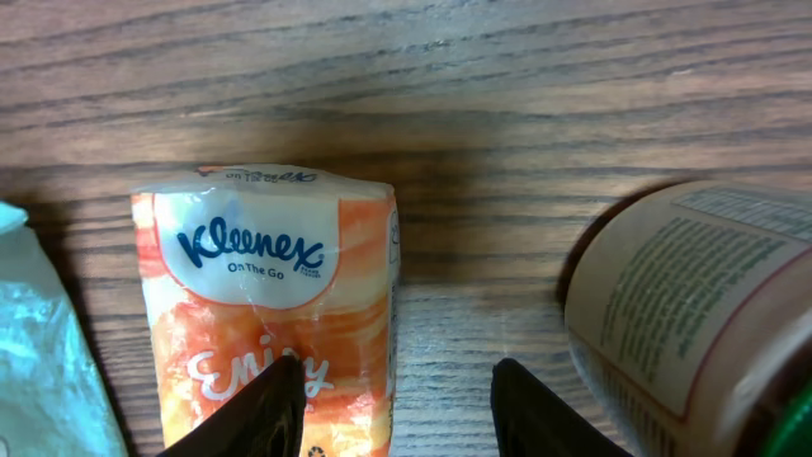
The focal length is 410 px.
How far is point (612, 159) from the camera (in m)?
0.103
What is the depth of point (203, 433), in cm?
6.0
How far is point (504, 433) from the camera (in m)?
0.086
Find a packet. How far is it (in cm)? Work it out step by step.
Position in the image: (269, 240)
Edge pixels: (147, 311), (392, 311)
Size in pixels = 392 - 147 = 245 px
Physical size: about 5.3 cm
Distance from the camera = focal length * physical size / size in pixels = 410 * 5.3 / 245 = 8.9 cm
